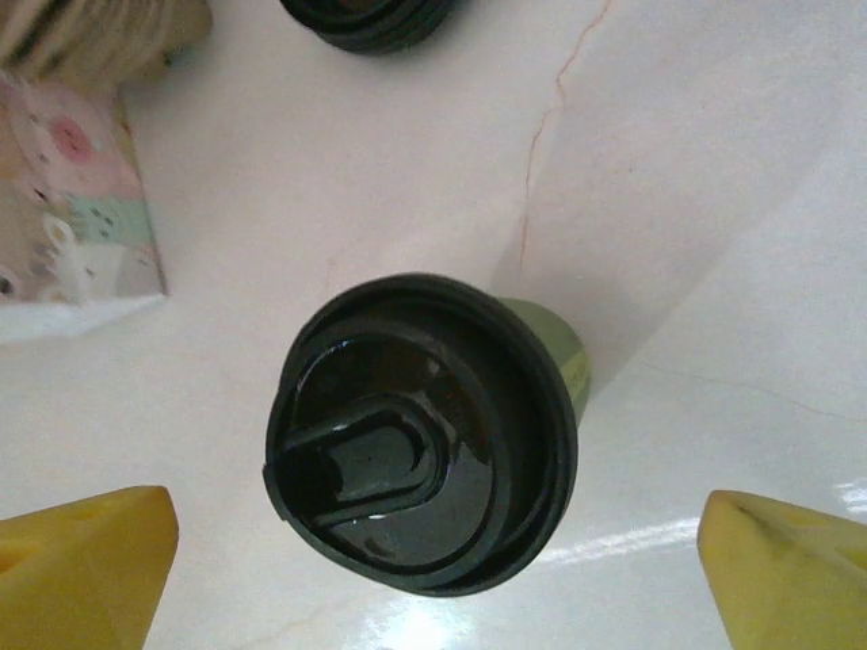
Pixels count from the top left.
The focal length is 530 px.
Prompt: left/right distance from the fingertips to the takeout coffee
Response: left by 4 mm

